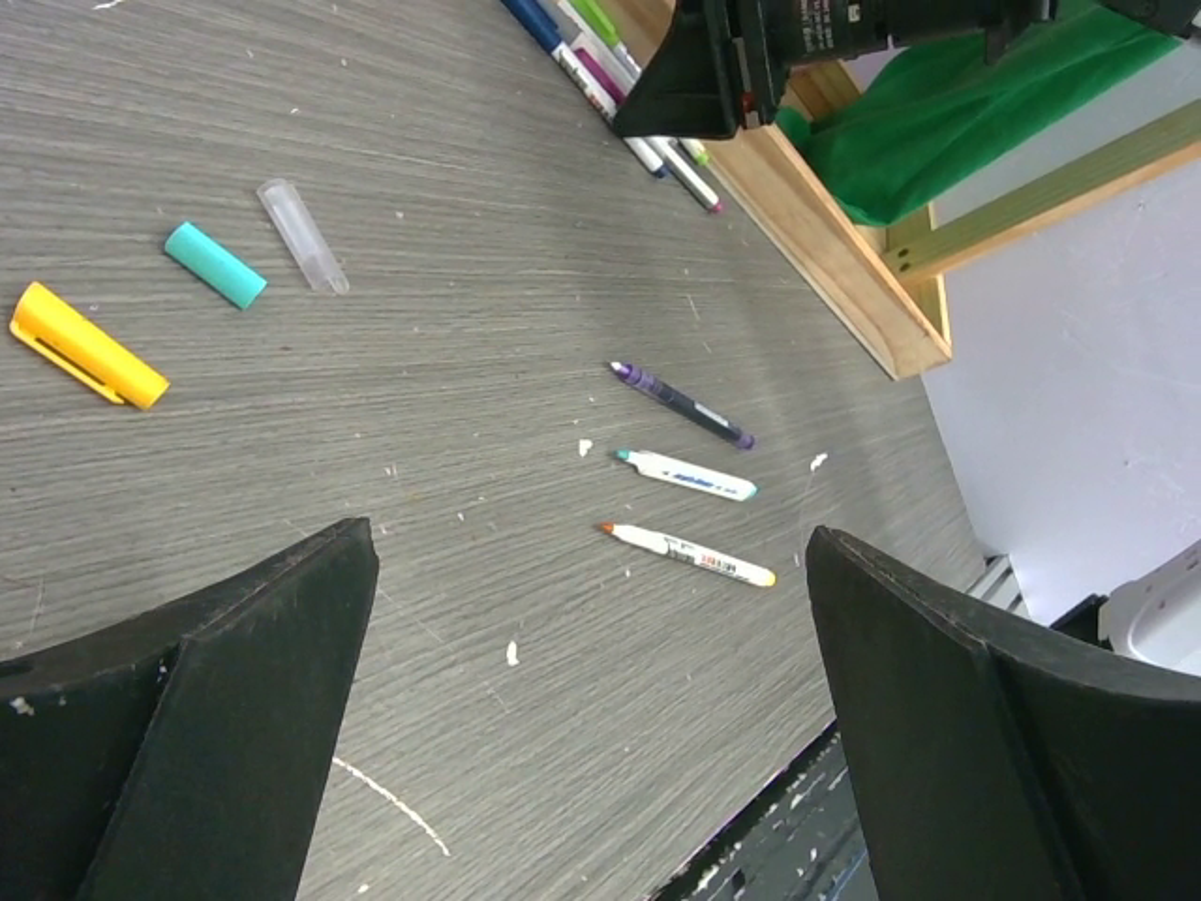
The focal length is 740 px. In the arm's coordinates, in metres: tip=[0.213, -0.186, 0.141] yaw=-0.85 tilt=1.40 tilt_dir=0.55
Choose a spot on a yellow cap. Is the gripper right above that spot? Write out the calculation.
Yellow cap: at (44, 323)
Where the gripper would land: (305, 632)
Error right in the image ~ -0.091 m
Error up in the image ~ 0.067 m
Image right, in the arm's axes = (cos(yaw), sin(yaw)) = (cos(-0.85), sin(-0.85)) = (0.660, -0.751)
Image up, in the arm's axes = (-sin(yaw), cos(yaw)) = (0.751, 0.660)
Move = error right * image right + error up * image up = -0.091 * (0.660, -0.751) + 0.067 * (0.751, 0.660) = (-0.010, 0.113) m
Goal = tip + move = (0.213, -0.186) + (-0.010, 0.113) = (0.203, -0.073) m
Length of the move = sqrt((-0.010)**2 + 0.113**2) = 0.113 m
Lined up (within 0.02 m)? 0.113 >= 0.02, so no
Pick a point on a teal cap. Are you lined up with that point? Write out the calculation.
Teal cap: at (190, 244)
Where the gripper would land: (305, 632)
Error right in the image ~ -0.065 m
Error up in the image ~ 0.111 m
Image right, in the arm's axes = (cos(yaw), sin(yaw)) = (cos(-0.85), sin(-0.85)) = (0.660, -0.751)
Image up, in the arm's axes = (-sin(yaw), cos(yaw)) = (0.751, 0.660)
Move = error right * image right + error up * image up = -0.065 * (0.660, -0.751) + 0.111 * (0.751, 0.660) = (0.040, 0.122) m
Goal = tip + move = (0.213, -0.186) + (0.040, 0.122) = (0.253, -0.064) m
Length of the move = sqrt(0.040**2 + 0.122**2) = 0.128 m
Lined up (within 0.02 m)? 0.128 >= 0.02, so no
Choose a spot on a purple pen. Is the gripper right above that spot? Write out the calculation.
Purple pen: at (635, 376)
Where the gripper would land: (305, 632)
Error right in the image ~ 0.145 m
Error up in the image ~ 0.154 m
Image right, in the arm's axes = (cos(yaw), sin(yaw)) = (cos(-0.85), sin(-0.85)) = (0.660, -0.751)
Image up, in the arm's axes = (-sin(yaw), cos(yaw)) = (0.751, 0.660)
Move = error right * image right + error up * image up = 0.145 * (0.660, -0.751) + 0.154 * (0.751, 0.660) = (0.211, -0.007) m
Goal = tip + move = (0.213, -0.186) + (0.211, -0.007) = (0.424, -0.193) m
Length of the move = sqrt(0.211**2 + (-0.007)**2) = 0.211 m
Lined up (within 0.02 m)? 0.211 >= 0.02, so no
